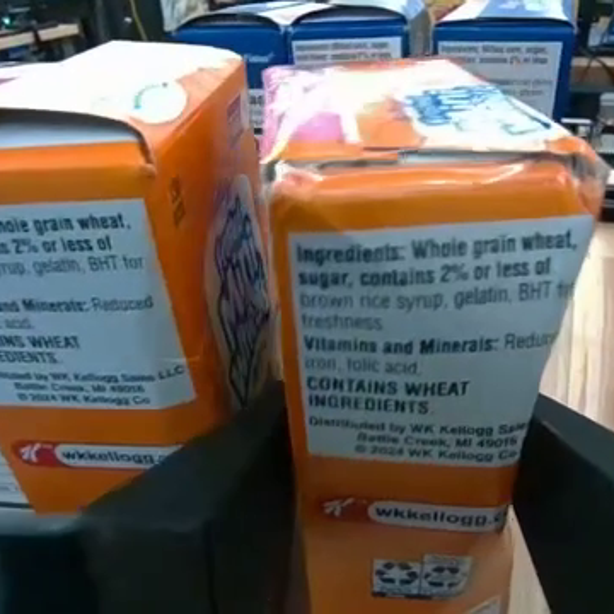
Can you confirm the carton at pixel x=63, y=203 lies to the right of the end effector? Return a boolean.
false

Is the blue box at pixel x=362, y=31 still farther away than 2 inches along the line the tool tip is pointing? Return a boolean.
true

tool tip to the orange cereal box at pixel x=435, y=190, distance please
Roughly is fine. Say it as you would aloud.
two inches

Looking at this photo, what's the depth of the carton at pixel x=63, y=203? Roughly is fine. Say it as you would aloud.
three inches

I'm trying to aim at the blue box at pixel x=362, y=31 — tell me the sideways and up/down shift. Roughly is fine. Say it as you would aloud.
zero inches to the left, three inches up

